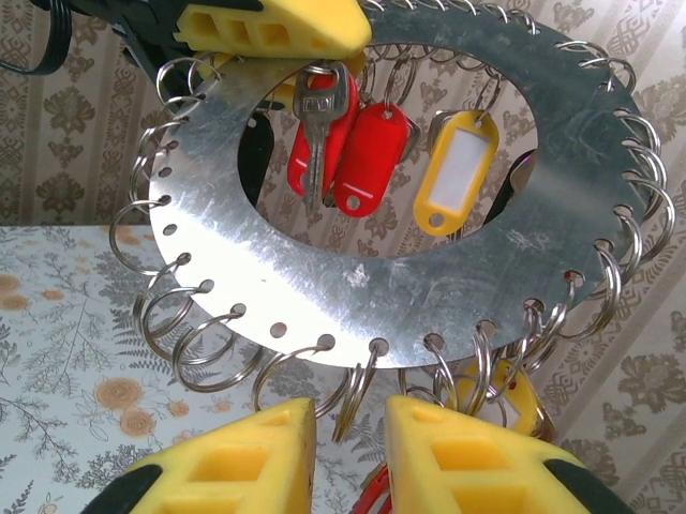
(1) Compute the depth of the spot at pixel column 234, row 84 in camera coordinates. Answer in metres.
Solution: about 0.140 metres
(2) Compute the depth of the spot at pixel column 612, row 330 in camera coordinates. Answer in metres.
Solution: about 0.500 metres
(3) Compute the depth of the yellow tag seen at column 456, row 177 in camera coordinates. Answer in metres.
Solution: about 0.158 metres
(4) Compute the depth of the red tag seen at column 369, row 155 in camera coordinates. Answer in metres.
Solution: about 0.164 metres
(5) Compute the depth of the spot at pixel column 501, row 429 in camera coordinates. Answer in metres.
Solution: about 0.072 metres
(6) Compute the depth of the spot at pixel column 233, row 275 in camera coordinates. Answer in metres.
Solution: about 0.102 metres
